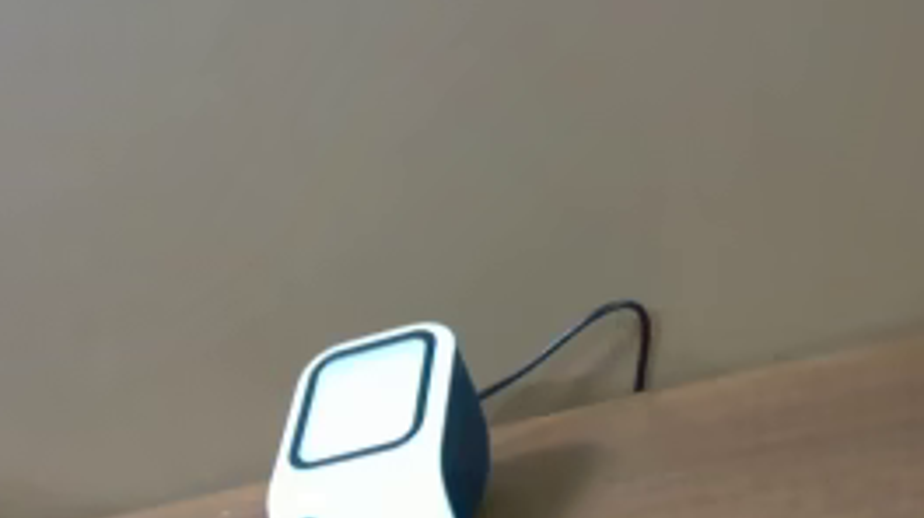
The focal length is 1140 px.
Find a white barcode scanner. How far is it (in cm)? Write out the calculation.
Position in the image: (383, 449)
Edges: (269, 486), (489, 442)
Apparent span = √((489 − 269)² + (486 − 442)²) = 224 px
Actual span ≈ 10.7 cm
Depth = focal length × actual span ÷ apparent span = 1140 × 10.7 ÷ 224 = 54.5 cm
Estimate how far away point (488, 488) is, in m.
0.601
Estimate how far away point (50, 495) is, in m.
0.757
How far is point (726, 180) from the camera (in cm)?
59.3
